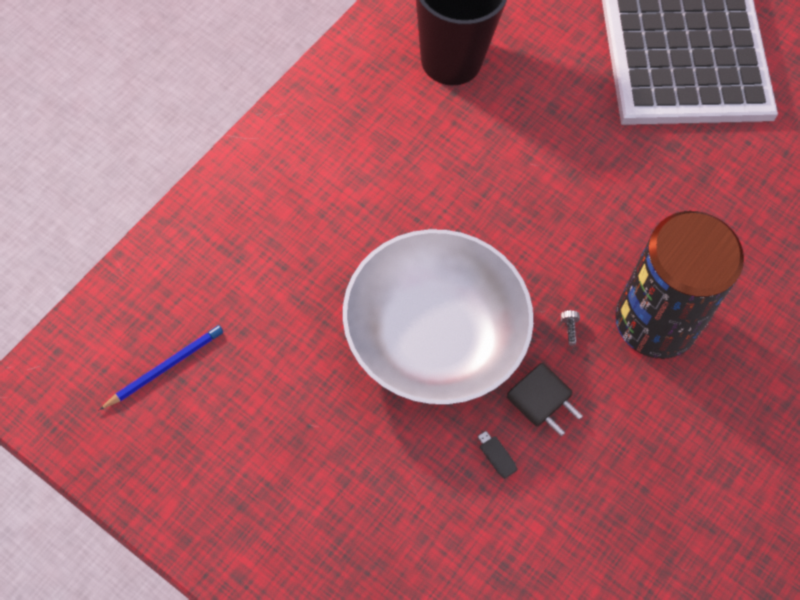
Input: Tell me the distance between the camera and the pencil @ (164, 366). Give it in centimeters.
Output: approximately 92.6 centimeters
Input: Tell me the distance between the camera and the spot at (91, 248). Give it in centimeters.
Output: approximately 190.9 centimeters
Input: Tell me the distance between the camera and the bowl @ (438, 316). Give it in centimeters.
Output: approximately 95.7 centimeters
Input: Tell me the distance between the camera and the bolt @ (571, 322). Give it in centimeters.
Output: approximately 95.4 centimeters
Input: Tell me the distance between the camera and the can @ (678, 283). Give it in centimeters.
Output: approximately 84.7 centimeters
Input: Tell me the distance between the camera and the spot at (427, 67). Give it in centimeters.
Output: approximately 104.1 centimeters
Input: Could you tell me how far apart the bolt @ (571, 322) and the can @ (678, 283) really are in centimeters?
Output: approximately 12.5 centimeters
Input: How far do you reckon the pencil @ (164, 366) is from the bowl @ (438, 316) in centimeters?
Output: approximately 21.0 centimeters
